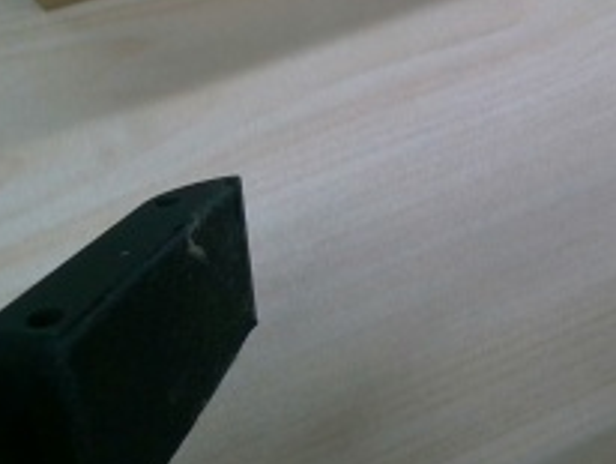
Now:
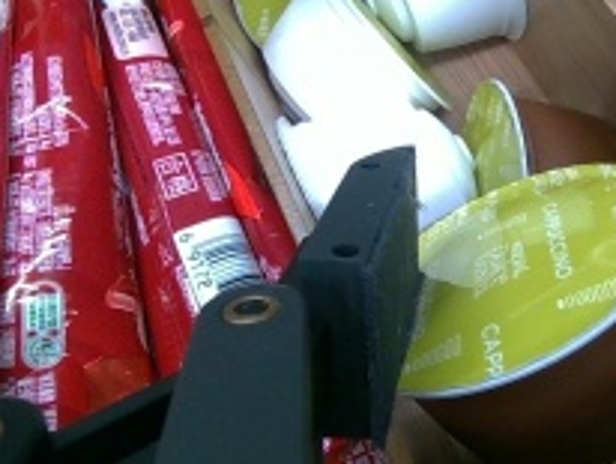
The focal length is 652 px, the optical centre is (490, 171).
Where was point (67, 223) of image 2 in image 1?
out of view
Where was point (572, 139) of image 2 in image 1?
out of view
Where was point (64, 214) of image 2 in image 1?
out of view
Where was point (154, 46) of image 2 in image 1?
out of view
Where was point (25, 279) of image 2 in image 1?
out of view
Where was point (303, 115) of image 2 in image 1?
out of view
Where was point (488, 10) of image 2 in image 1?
out of view
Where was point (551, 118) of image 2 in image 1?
out of view
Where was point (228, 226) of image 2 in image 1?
out of view
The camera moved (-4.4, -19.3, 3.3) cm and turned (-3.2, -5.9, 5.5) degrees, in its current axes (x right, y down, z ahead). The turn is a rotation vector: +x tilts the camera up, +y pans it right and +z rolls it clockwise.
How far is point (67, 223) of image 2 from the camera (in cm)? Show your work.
Match in image 1: out of view, so can't triangulate
Depth ≈ 10.8 cm
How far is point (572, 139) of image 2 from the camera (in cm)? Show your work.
Match in image 1: out of view, so can't triangulate
Depth ≈ 13.8 cm
